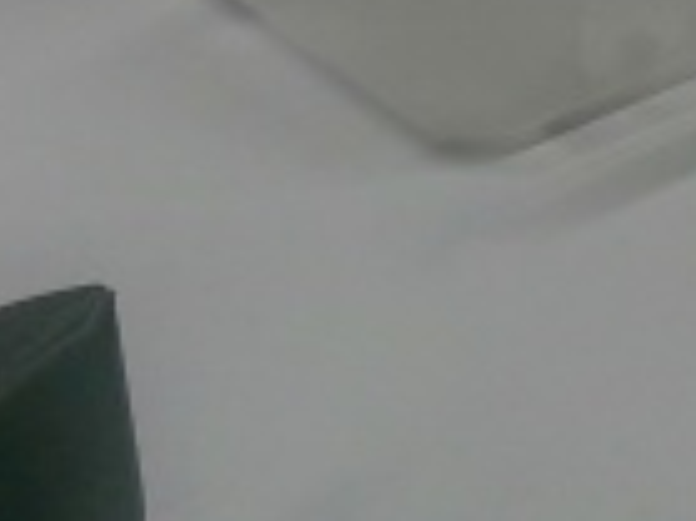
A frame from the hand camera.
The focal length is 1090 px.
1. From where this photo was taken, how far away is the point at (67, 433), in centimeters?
8.2
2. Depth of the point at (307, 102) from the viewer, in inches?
11.4
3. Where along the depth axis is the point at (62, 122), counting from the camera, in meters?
0.285
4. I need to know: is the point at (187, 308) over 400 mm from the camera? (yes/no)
no
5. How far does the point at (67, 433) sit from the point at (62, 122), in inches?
8.4
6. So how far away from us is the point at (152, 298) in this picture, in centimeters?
22.4
